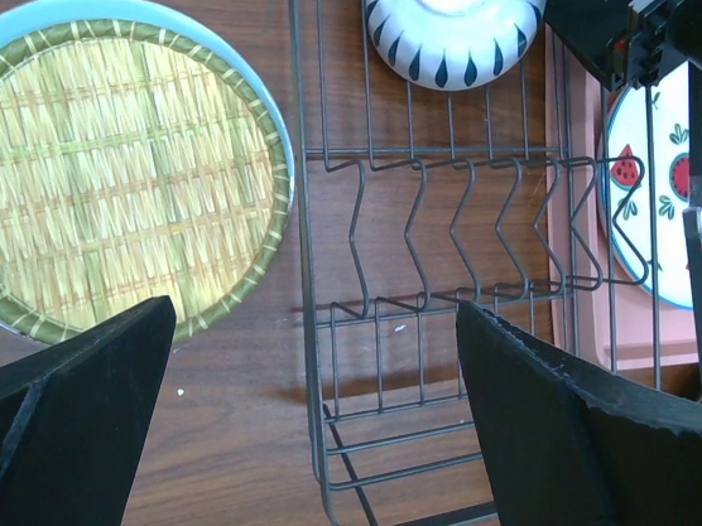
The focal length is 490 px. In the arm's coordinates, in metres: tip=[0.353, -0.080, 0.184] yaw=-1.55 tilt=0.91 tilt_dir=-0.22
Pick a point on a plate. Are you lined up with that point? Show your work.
Plate: pixel (111, 153)
Spot straight below the gripper: (249, 275)
Error right in the image ≈ -0.076 m
Error up in the image ≈ 0.069 m
Image right, in the arm's axes = (cos(yaw), sin(yaw)) = (cos(-1.55), sin(-1.55)) = (0.021, -1.000)
Image up, in the arm's axes = (-sin(yaw), cos(yaw)) = (1.000, 0.021)
Move = error right × image right + error up × image up = -0.076 × (0.021, -1.000) + 0.069 × (1.000, 0.021) = (0.067, 0.077) m
New position = tip + move = (0.353, -0.080) + (0.067, 0.077) = (0.420, -0.003) m
Length of the move = √(0.067² + 0.077²) = 0.102 m
Lined up (within 0.02 m)? 0.102 ≥ 0.02, so no
